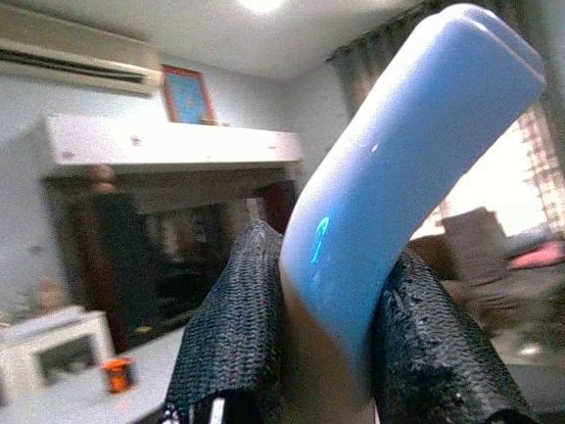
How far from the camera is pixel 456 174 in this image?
0.075 meters

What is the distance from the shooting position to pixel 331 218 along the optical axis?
0.235 feet

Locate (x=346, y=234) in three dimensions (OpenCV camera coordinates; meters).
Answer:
(0.011, 0.004, 0.070)

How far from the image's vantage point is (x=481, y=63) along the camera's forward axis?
6.8 cm

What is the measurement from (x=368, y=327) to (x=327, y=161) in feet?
0.106

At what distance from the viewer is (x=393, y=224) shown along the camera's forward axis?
7.1 centimetres

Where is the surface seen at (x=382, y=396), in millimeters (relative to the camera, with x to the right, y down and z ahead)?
(16, 30, 64)

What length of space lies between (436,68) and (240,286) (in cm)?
5.1

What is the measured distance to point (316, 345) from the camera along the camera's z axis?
0.237ft

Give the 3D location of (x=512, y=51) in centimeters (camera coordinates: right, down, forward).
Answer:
(4.0, -2.8, 6.9)

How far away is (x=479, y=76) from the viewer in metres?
0.069

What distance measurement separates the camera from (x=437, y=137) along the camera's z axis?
0.230 feet

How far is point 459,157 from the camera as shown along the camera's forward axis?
73 mm

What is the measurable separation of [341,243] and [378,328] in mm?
16

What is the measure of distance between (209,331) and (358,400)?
35 millimetres

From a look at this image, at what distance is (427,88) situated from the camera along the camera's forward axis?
69 millimetres

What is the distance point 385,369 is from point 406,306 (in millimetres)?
11
